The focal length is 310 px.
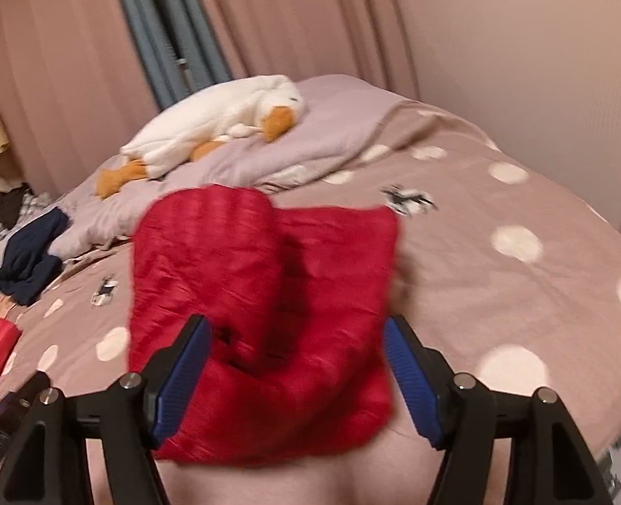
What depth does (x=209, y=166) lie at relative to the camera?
0.644 meters

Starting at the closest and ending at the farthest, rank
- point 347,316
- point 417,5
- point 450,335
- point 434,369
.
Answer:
1. point 434,369
2. point 347,316
3. point 450,335
4. point 417,5

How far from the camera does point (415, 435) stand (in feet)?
0.655

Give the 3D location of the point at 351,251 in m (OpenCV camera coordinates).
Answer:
(0.034, -0.001, 0.255)

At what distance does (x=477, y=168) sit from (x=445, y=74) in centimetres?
87.8

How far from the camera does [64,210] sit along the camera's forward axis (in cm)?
94.5

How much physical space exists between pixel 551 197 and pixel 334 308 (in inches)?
15.16

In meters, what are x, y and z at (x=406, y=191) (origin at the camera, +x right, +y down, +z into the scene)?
(0.156, -0.097, 0.471)

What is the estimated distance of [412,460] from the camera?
184mm

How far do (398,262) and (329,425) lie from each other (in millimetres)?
216

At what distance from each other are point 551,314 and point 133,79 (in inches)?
64.08

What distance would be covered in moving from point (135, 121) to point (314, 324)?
1.481m

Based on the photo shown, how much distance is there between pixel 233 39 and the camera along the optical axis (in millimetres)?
1070

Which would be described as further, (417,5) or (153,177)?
(417,5)

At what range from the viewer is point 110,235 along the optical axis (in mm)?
632

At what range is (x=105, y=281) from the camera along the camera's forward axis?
53.6cm

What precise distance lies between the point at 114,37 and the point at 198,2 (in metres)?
0.440

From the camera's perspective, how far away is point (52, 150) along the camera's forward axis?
1149 millimetres

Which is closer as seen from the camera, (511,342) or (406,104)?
(511,342)

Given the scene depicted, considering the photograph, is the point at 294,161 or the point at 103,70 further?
the point at 103,70

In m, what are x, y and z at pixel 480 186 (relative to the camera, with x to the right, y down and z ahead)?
(0.270, -0.102, 0.421)

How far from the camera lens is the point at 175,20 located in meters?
0.961

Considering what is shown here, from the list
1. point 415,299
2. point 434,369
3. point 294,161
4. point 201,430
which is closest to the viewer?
point 434,369
